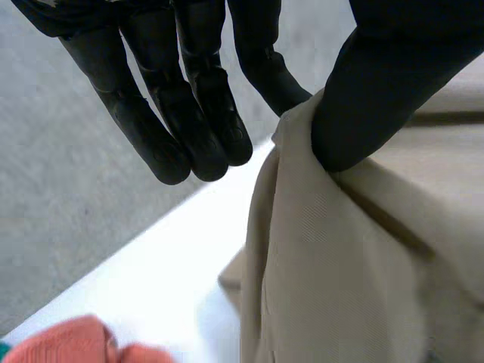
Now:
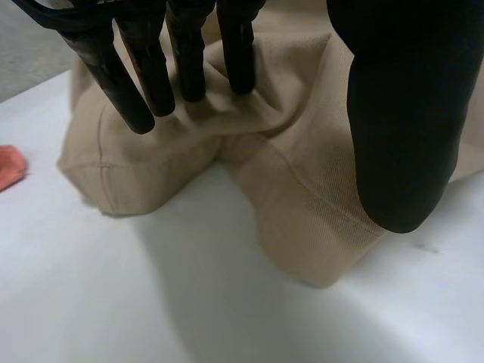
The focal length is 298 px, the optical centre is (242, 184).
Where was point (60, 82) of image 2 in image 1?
[169, 228]
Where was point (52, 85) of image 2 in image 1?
[162, 233]
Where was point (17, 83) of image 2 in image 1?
[129, 231]
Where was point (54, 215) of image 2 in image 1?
out of view
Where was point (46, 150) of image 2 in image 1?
[195, 351]
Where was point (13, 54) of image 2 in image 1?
[128, 208]
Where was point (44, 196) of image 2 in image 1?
out of view
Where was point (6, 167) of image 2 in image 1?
out of view
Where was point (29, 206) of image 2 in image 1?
out of view
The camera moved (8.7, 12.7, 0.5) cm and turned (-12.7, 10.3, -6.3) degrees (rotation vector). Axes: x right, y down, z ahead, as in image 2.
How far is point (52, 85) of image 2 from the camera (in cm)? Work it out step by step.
In image 1: (162, 233)
Lens distortion: small
Without the rotation = (162, 233) rotated by (12.7, -10.3, 6.3) degrees = (100, 155)
Shift in y = 155 - 85 = 70 px
Pixels from centre = 155 - 184 = -29 px
Depth = (focal length * move down - pixels from centre * move ahead) / shift = (298 * 12.7 - (-29) * 0.5) / 70 = (3784.6 - (-14.5)) / 70 = 3799.1 / 70 = 54.3 cm
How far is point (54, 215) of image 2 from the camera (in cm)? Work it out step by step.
In image 1: out of view, so can't triangulate
Depth ~ 22.6 cm
